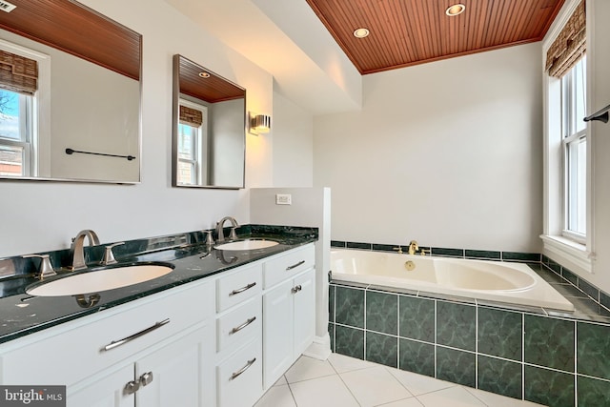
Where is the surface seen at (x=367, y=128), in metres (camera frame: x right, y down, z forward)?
(0.71, -0.86, 3.39)

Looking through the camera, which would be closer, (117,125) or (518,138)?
(117,125)

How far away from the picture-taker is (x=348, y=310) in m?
2.20

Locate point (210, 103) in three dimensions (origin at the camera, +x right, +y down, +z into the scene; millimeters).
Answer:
(-645, -680, 2020)

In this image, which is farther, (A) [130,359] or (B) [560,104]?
(B) [560,104]

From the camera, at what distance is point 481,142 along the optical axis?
9.46 ft

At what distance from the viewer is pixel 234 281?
1368 millimetres

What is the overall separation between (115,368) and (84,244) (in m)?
0.69

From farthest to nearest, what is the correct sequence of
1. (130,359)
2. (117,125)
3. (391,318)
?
1. (391,318)
2. (117,125)
3. (130,359)

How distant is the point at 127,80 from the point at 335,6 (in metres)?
1.57

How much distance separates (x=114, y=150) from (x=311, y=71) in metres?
1.61

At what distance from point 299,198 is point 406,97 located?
6.09 feet

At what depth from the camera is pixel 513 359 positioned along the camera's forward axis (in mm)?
1724

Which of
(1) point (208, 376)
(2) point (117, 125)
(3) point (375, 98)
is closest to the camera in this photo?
(1) point (208, 376)

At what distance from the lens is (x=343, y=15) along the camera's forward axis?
2.31m

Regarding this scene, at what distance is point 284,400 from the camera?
1691 mm

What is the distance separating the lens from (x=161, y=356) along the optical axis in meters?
1.01

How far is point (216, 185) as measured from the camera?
6.73 feet

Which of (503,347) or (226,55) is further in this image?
(226,55)

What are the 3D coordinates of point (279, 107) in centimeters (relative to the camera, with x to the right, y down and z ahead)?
(-26, -98, 304)

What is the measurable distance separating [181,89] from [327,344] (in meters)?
2.00

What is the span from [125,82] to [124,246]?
0.81 metres

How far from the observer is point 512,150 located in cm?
278
